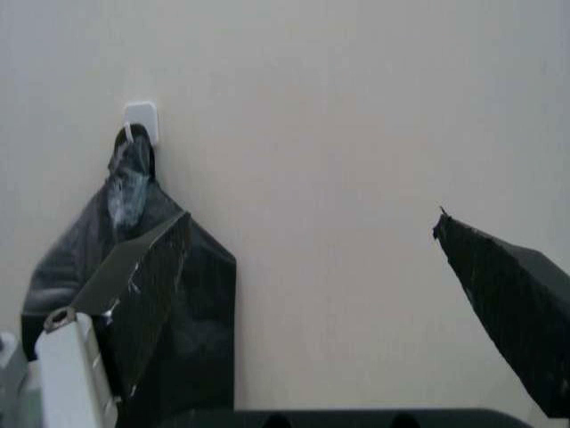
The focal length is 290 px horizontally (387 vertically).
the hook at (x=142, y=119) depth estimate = 43.2 cm.
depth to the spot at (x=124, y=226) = 37.5 cm.
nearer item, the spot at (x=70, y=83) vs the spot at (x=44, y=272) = The spot at (x=44, y=272).
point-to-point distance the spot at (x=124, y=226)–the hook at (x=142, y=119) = 13.3 cm.
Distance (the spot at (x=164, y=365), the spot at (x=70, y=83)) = 35.4 cm.
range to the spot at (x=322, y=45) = 40.3 cm.
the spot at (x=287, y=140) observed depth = 41.2 cm.
